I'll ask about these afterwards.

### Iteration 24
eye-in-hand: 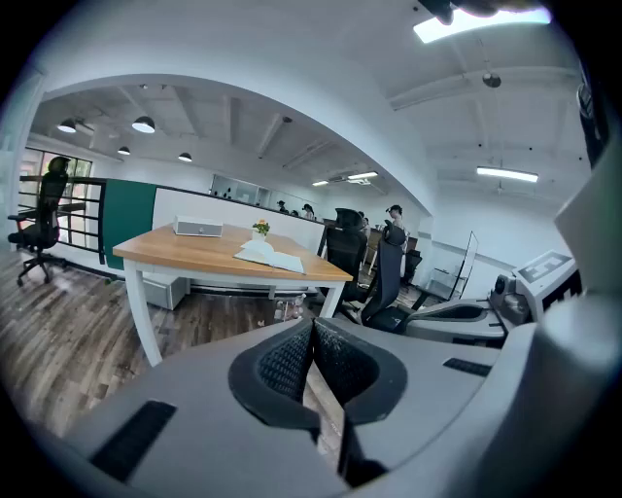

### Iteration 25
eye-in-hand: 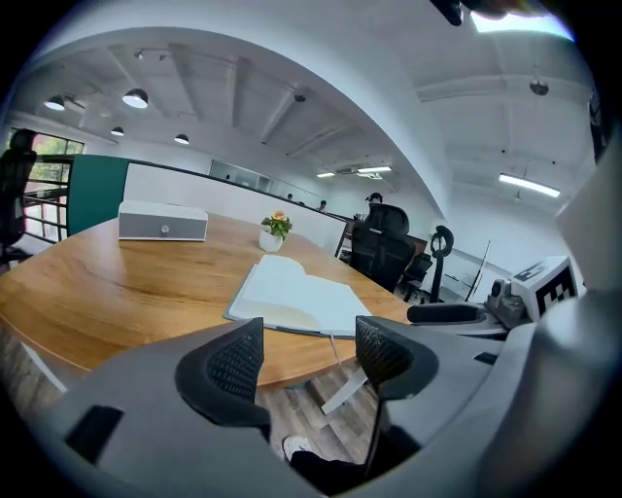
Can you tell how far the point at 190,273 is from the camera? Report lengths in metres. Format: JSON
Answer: {"answer_m": 0.24}
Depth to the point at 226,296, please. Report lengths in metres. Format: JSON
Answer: {"answer_m": 0.23}
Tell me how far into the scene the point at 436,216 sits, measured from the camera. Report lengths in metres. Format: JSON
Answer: {"answer_m": 3.33}
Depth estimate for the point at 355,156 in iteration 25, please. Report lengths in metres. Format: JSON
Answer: {"answer_m": 4.27}
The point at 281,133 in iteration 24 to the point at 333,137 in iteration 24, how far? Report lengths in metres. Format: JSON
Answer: {"answer_m": 3.31}
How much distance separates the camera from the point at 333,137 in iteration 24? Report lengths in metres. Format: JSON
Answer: {"answer_m": 1.70}
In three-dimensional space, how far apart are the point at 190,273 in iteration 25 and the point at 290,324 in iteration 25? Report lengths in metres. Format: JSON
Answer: {"answer_m": 0.22}
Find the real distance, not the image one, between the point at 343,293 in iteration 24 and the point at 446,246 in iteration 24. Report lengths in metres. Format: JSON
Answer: {"answer_m": 3.80}
